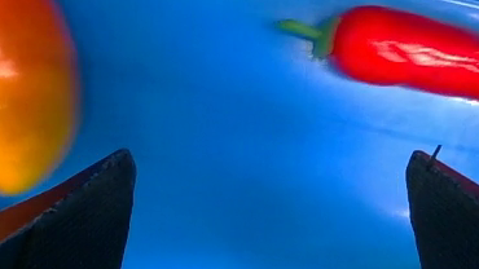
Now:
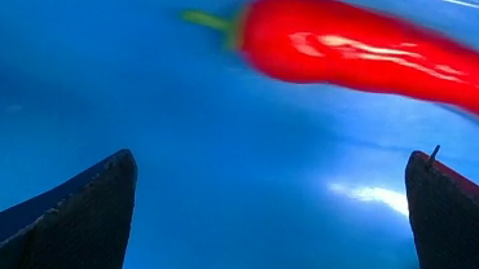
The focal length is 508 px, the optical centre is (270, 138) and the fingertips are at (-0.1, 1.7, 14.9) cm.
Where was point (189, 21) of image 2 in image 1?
[286, 30]
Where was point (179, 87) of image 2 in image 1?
[273, 87]
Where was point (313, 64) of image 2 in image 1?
[395, 68]
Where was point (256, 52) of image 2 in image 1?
[344, 58]
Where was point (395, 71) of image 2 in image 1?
[467, 77]
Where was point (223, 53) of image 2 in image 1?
[314, 58]
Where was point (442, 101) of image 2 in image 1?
out of view
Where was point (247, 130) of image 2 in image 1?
[331, 127]
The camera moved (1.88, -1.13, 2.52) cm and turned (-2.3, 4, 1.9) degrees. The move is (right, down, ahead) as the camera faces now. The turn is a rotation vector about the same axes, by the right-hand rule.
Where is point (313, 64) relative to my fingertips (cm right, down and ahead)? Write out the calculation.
In image 1: (395, 68)
Lens distortion: small
With the camera's turn undone = (395, 68) rotated by (2.3, -4, -1.9) degrees = (356, 45)
Parallax in x = 356 - 313 = 43 px
Pixels from centre = 356 - 270 = 86 px
Depth = (focal length × move right - pixels from centre × move ahead) / parallax = (508 × 1.88 - 86 × 2.52) / 43 = (955.04 - 216.72) / 43 = 738.32 / 43 = 17.2 cm
Right of the camera = (x - centre x) × depth / focal length = (313 - 270) × 17.2 / 508 = 1.5 cm
Down from the camera = (y - centre y) × depth / focal length = (64 - 138) × 17.2 / 508 = -2.5 cm
From the fingertips = (right, down, depth) - fingertips = (1.5, -2.5, 17.2) - (-0.1, 1.7, 14.9) = (1.6, -4.2, 2.3) cm
Would the fingertips close on that exact spot? no
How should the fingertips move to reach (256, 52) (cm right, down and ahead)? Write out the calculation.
In image 1: (344, 58)
Lens distortion: small
With the camera's turn undone = (344, 58) rotated by (2.3, -4, -1.9) degrees = (305, 36)
Parallax in x = 305 - 256 = 49 px
Pixels from centre = 305 - 270 = 35 px
Depth = (focal length × move right - pixels from centre × move ahead) / parallax = (508 × 1.88 - 35 × 2.52) / 49 = (955.04 - 88.2) / 49 = 866.84 / 49 = 17.7 cm
Right of the camera = (x - centre x) × depth / focal length = (256 - 270) × 17.7 / 508 = -0.5 cm
Down from the camera = (y - centre y) × depth / focal length = (52 - 138) × 17.7 / 508 = -3.0 cm
From the fingertips = (right, down, depth) - fingertips = (-0.5, -3.0, 17.7) - (-0.1, 1.7, 14.9) = (-0.4, -4.7, 2.8) cm
Would the fingertips close on that exact spot? no
